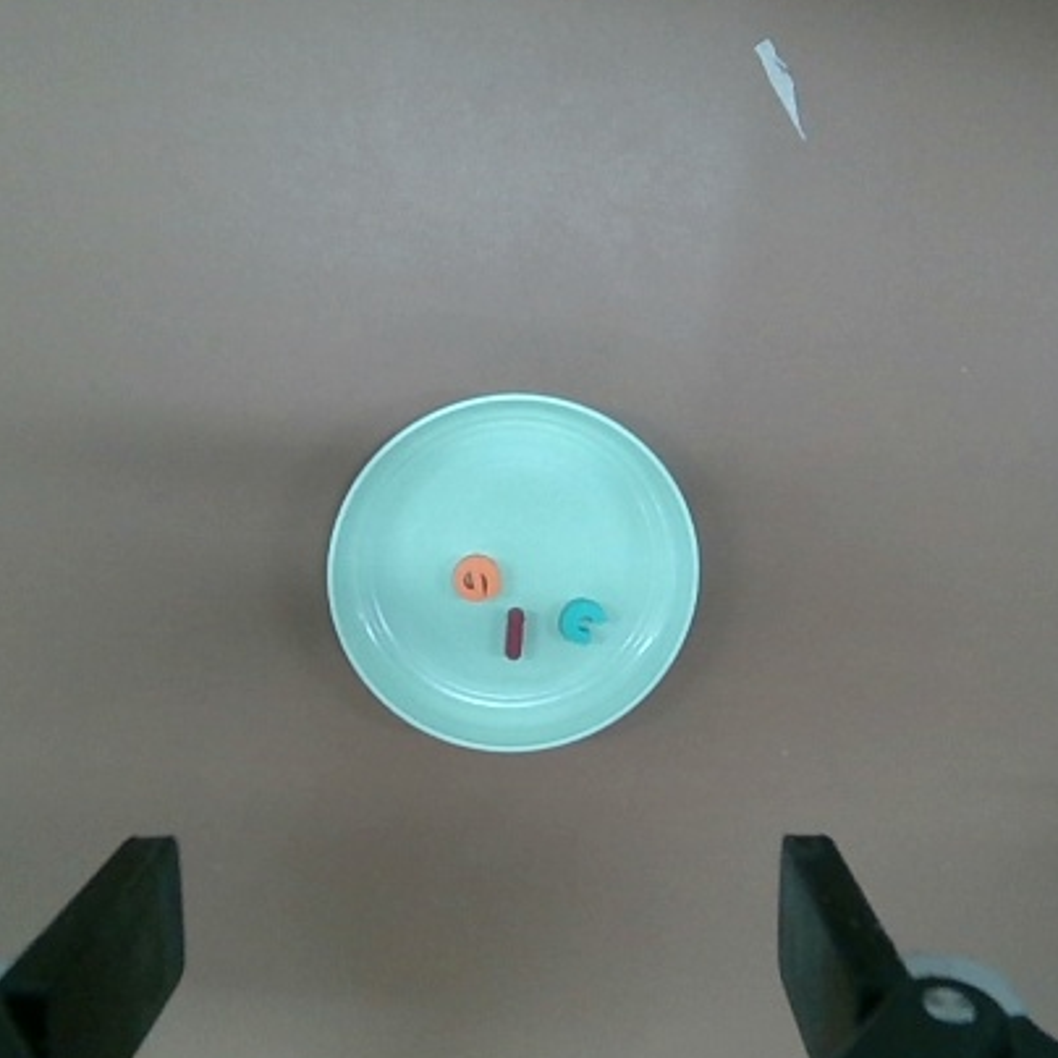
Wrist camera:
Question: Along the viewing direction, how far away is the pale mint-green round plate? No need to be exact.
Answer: 55 cm

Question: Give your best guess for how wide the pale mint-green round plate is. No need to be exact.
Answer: 20 cm

